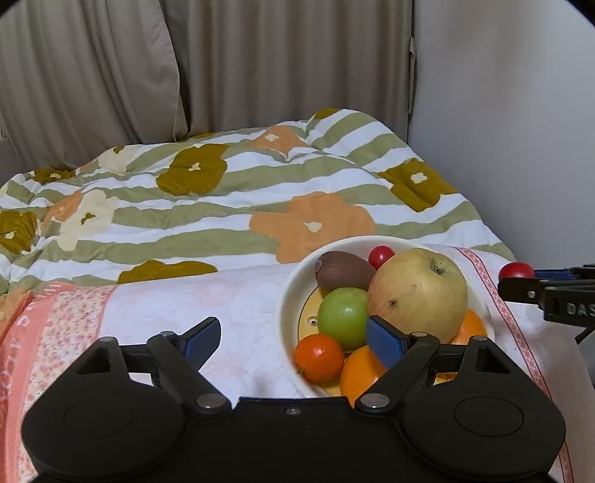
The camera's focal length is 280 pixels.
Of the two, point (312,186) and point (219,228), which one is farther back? point (312,186)
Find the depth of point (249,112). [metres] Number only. 1.138
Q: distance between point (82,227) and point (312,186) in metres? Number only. 0.717
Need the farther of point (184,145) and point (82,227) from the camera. point (184,145)
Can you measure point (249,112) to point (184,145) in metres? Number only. 0.388
